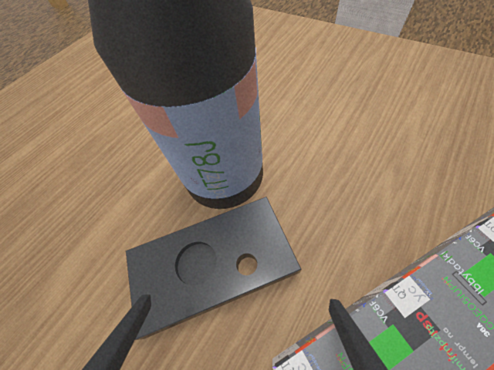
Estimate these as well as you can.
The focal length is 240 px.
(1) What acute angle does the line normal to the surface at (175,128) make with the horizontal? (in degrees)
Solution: 0°
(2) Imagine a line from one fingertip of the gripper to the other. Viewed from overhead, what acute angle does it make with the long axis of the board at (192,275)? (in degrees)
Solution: 22°
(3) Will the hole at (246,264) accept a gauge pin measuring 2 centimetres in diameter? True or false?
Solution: false
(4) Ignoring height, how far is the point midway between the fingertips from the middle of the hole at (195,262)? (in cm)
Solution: 3 centimetres
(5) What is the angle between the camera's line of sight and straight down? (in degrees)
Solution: 30°
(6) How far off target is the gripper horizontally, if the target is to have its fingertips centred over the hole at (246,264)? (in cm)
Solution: 2 centimetres
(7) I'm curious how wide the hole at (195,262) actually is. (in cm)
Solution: 2 centimetres
